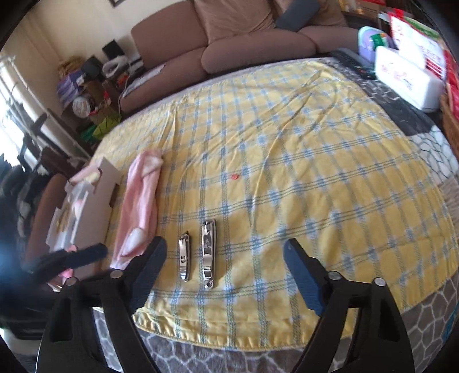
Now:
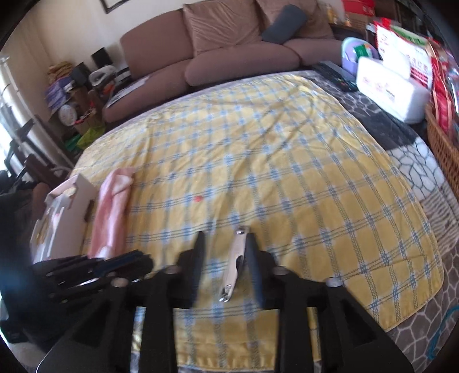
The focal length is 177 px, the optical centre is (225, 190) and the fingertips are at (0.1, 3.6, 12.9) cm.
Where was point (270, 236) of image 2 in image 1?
[309, 211]
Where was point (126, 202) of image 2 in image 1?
[156, 183]
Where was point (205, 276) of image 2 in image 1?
[247, 253]
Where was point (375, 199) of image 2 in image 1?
[399, 180]
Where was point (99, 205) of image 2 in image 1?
[127, 187]
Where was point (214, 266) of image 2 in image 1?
[256, 243]
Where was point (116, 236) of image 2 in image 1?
[148, 217]
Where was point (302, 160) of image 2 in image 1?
[331, 141]
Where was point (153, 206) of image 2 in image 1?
[187, 186]
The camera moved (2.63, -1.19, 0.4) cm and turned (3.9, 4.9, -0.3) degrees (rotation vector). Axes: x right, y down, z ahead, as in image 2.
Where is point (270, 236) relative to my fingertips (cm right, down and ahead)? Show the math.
Match in image 1: (309, 211)
Lens distortion: too large to triangulate
Estimated depth ≈ 16.4 cm
Right of the camera ≈ 4.4 cm
Down from the camera ≈ 4.5 cm
From the fingertips = (right, down, depth) - fingertips = (4.4, 4.5, 16.4) - (0.1, 3.6, 12.9) = (4.3, 0.9, 3.5) cm
Between the fingers? no
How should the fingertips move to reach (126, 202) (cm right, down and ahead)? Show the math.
Match in image 1: (156, 183)
Lens distortion: too large to triangulate
Estimated depth ≈ 22.7 cm
Right of the camera ≈ -14.4 cm
Down from the camera ≈ 1.7 cm
From the fingertips = (right, down, depth) - fingertips = (-14.4, 1.7, 22.7) - (0.1, 3.6, 12.9) = (-14.5, -1.9, 9.8) cm
Between the fingers? no
